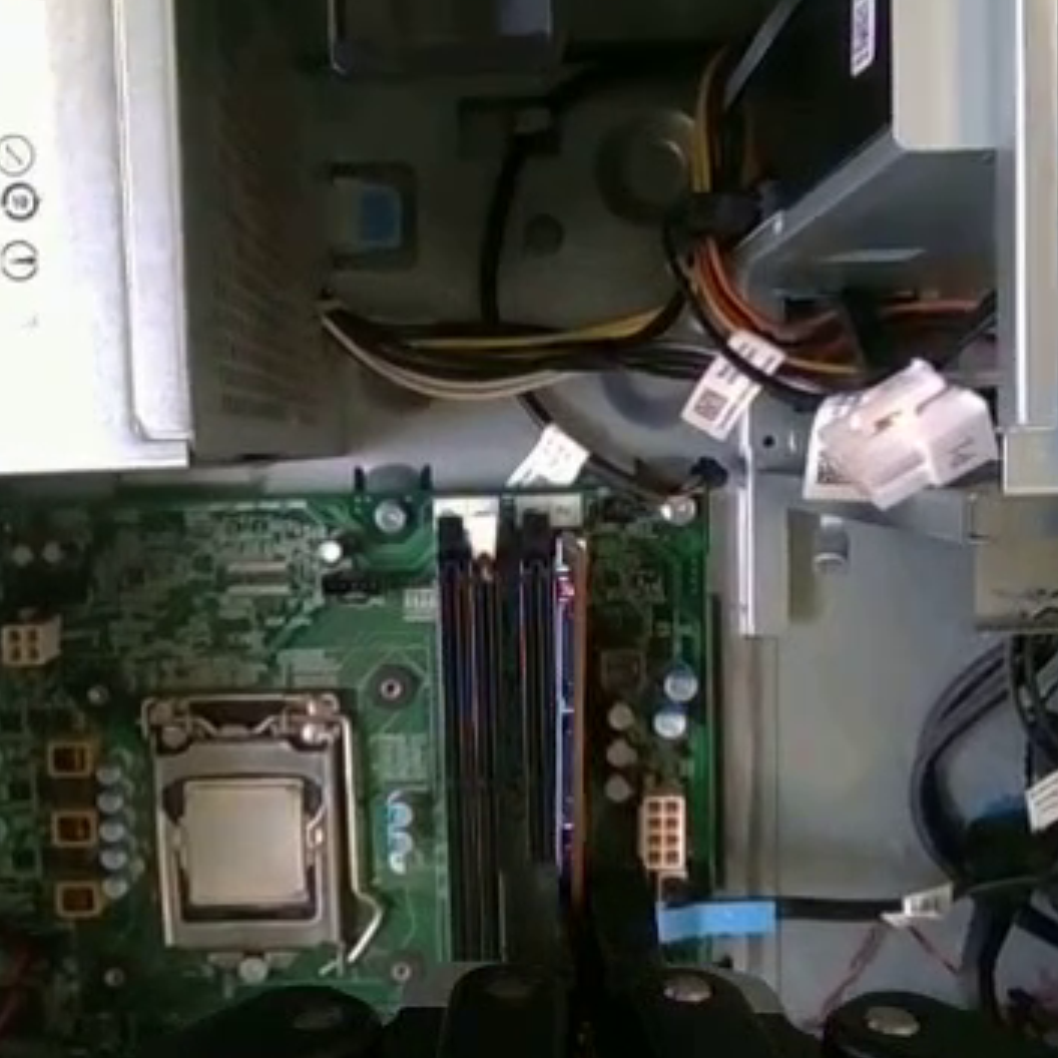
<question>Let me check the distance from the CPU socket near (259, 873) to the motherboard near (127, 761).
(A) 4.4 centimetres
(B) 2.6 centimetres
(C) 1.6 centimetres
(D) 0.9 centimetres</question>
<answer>A</answer>
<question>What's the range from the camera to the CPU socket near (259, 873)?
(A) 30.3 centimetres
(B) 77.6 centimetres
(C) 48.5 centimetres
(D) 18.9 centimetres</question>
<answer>A</answer>
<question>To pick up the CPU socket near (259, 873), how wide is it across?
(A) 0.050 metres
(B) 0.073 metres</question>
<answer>A</answer>
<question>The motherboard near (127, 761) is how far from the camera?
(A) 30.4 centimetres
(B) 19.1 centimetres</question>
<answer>A</answer>
